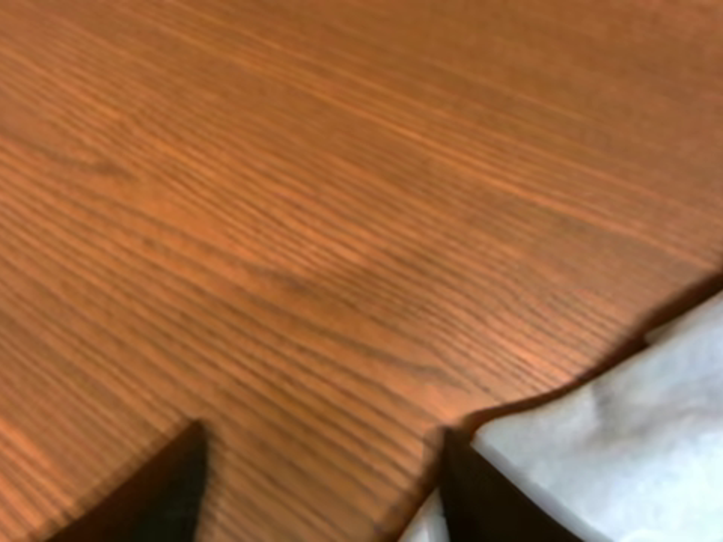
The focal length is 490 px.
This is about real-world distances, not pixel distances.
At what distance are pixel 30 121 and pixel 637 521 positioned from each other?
0.320 m

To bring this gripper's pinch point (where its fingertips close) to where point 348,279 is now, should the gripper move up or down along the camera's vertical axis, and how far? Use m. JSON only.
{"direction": "up", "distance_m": 0.031}

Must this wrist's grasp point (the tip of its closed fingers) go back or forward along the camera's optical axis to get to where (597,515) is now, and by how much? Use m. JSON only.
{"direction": "forward", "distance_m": 0.057}

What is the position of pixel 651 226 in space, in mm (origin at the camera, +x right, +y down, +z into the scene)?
(119, -18, 208)

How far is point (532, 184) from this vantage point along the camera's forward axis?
21.8 cm

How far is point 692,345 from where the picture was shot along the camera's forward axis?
168 mm

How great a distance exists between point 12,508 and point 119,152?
16.7 centimetres

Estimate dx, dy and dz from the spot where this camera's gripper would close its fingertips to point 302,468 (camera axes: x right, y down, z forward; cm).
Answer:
(-1.5, 4.3, 9.3)

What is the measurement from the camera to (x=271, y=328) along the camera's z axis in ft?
0.675

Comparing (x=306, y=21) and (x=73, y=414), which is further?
(x=306, y=21)

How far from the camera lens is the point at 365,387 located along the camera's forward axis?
0.643 feet

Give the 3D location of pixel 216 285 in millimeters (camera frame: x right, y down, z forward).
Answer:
(-65, 6, 214)

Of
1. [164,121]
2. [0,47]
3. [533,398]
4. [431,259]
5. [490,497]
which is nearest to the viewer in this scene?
[490,497]

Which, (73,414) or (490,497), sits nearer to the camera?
(490,497)

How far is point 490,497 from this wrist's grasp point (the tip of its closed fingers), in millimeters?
38

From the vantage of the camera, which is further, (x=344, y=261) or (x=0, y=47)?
(x=0, y=47)

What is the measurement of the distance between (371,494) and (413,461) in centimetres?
2.0

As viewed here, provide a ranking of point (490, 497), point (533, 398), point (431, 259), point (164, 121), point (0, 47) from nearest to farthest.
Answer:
point (490, 497) < point (533, 398) < point (431, 259) < point (164, 121) < point (0, 47)

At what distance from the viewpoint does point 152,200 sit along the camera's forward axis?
0.230 meters

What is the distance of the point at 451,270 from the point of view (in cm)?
20.9

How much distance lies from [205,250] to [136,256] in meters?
0.034

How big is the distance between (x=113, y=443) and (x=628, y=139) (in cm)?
25.6

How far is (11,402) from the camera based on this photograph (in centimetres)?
20.4

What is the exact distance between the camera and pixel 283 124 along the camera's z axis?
23.7cm

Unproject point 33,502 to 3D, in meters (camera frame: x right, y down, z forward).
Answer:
(-0.135, 0.095, 0.190)

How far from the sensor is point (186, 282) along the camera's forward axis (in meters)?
0.215

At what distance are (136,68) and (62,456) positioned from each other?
0.648ft
